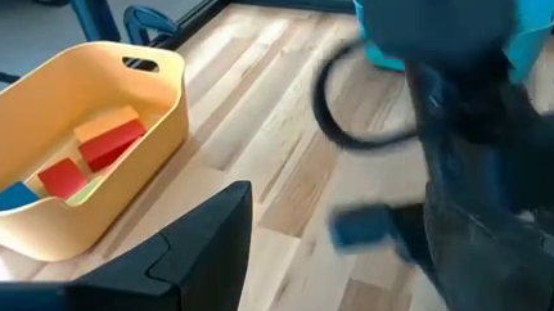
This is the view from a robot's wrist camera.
Prompt: To push the red block located at <100, 151> off the nearer of the photo's left and right edges, which side of it do I poke, right or left?
Response: right

Prompt: Which side should I shove the red block located at <100, 151> from, left or right, so it slides out of the frame across the more distant side edge?
Response: left

